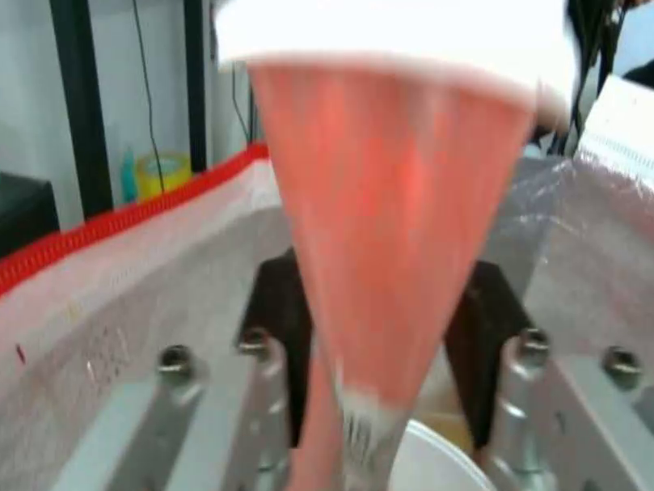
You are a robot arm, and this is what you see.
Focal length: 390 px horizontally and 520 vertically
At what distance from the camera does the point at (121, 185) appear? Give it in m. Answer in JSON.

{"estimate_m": 0.927}

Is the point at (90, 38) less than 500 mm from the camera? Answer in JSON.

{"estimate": false}

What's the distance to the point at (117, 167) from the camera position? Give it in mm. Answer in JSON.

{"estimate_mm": 941}

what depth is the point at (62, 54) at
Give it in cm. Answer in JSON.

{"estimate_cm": 67.4}

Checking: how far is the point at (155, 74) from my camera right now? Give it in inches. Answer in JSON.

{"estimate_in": 41.4}

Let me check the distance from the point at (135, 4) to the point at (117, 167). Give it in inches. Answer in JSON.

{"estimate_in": 11.3}

